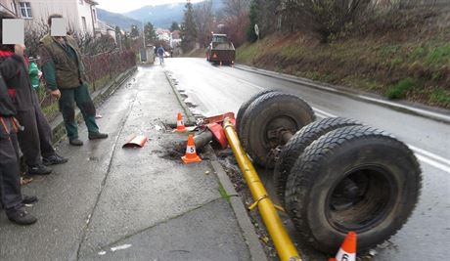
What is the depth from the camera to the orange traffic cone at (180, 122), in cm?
709.0
